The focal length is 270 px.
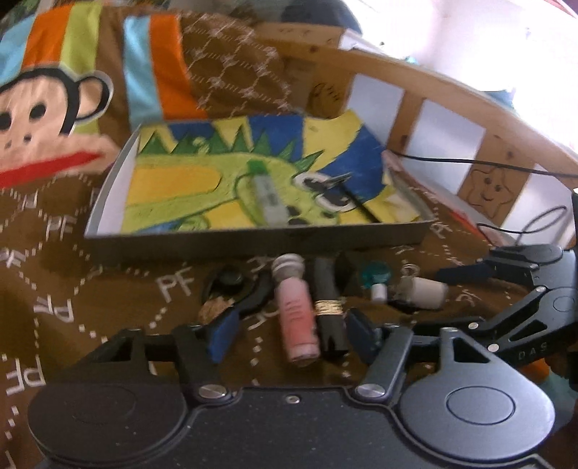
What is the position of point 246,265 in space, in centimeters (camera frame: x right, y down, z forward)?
(-3.9, 1.4, 22.4)

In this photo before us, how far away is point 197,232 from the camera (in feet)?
0.64

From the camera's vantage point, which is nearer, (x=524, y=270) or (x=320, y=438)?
(x=320, y=438)

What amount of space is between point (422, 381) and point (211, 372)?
59mm

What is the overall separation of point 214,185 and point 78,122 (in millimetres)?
283

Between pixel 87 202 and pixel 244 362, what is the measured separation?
22.7 cm

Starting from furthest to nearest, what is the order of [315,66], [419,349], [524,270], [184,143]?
1. [315,66]
2. [184,143]
3. [524,270]
4. [419,349]

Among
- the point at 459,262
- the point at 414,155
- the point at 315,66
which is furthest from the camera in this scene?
the point at 315,66

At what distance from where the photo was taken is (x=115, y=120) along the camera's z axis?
34.8 cm

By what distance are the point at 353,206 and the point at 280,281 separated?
17.2 centimetres

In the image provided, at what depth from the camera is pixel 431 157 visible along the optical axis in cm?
45.4

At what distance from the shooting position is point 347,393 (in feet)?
0.20

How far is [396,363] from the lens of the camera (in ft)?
0.23

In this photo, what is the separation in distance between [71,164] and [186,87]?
0.27m

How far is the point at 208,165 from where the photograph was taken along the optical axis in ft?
1.08

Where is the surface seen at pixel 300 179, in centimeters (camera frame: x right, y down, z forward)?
(1.0, -9.1, 34.7)

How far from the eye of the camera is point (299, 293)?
7.44 inches

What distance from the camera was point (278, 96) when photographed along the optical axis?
49.9 centimetres

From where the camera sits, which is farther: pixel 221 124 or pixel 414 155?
pixel 414 155

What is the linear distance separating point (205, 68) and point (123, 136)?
0.778ft

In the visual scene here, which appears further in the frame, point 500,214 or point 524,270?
point 500,214

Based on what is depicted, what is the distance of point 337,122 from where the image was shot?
1.420 ft

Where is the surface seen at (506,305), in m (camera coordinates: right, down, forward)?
(0.246, 0.066, 0.234)
